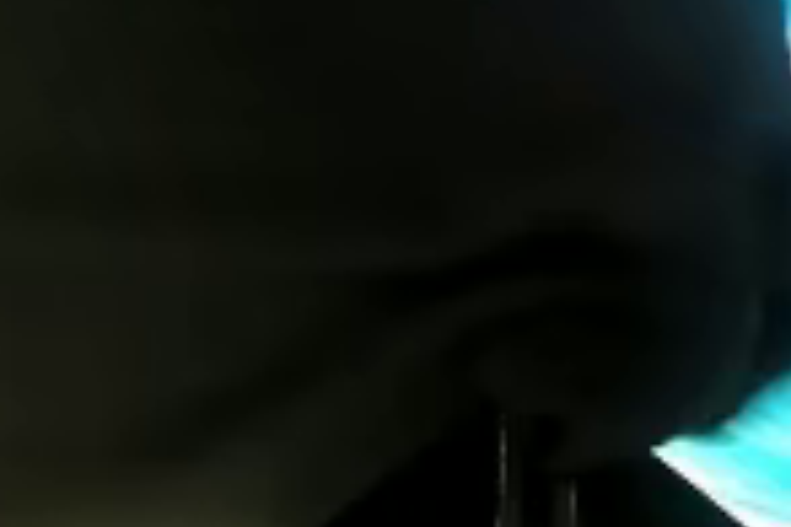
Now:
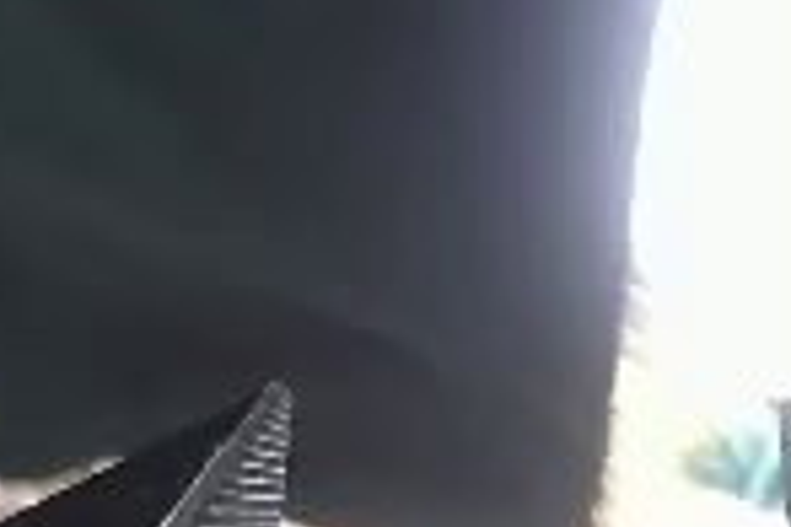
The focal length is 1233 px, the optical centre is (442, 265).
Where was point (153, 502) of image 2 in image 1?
on the gripper
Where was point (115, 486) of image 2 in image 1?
on the gripper
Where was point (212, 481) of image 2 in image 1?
on the gripper
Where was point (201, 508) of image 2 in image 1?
on the gripper
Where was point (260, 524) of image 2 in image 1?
on the gripper
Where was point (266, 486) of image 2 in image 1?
on the gripper
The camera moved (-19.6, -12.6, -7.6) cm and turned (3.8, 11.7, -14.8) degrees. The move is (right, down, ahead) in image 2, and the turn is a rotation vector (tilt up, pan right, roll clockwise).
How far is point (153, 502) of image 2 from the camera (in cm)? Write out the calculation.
In image 1: it moves with the camera, so can't triangulate
Depth: about 12.6 cm
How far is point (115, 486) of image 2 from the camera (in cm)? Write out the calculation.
In image 1: it moves with the camera, so can't triangulate
Depth: about 13.0 cm
